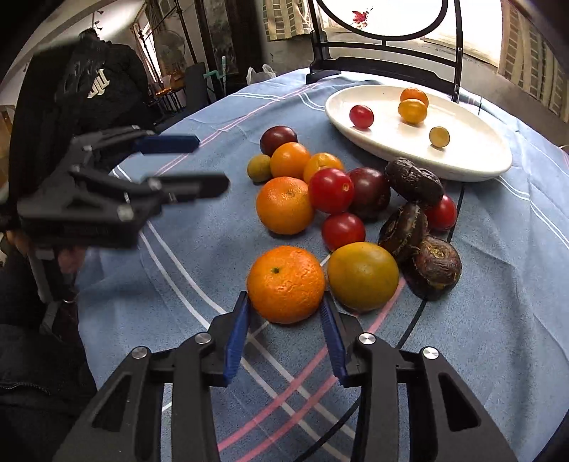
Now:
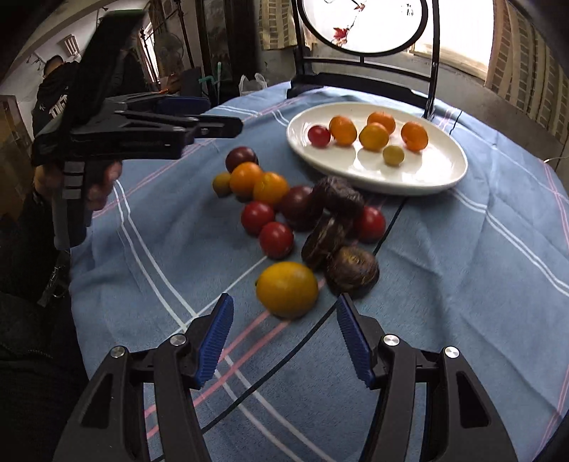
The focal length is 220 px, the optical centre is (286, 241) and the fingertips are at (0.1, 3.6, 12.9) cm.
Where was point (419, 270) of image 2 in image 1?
[493, 262]
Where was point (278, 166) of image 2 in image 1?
[321, 149]
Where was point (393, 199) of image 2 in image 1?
[451, 185]
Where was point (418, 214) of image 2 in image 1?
[478, 202]
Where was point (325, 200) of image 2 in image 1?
[406, 184]
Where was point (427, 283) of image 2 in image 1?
[502, 275]
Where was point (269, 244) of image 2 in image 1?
[338, 238]
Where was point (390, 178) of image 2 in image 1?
[442, 162]
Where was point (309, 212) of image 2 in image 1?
[378, 199]
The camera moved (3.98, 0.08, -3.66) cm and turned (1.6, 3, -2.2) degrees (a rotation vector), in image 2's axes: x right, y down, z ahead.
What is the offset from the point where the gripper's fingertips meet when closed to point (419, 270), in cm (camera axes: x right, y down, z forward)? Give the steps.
Match in image 1: (493, 262)
Lens distortion: too large to triangulate
Estimated depth ≈ 15.1 cm
Right of the camera ≈ 10.7 cm
Down from the camera ≈ 2.3 cm
From the fingertips = (right, down, depth) − fingertips = (10.7, 2.3, 15.1) − (0.1, 3.6, 12.9) = (10.6, -1.3, 2.2) cm
Is that point where the fingertips would close? no
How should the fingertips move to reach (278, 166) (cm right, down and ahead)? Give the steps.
Match in image 1: (321, 149)
Lens distortion: too large to triangulate
Estimated depth ≈ 26.8 cm
Right of the camera ≈ -0.9 cm
Down from the camera ≈ -9.6 cm
From the fingertips = (right, down, depth) − fingertips = (-0.9, -9.6, 26.8) − (0.1, 3.6, 12.9) = (-1.0, -13.2, 13.9) cm
Is that point where the fingertips would close? no
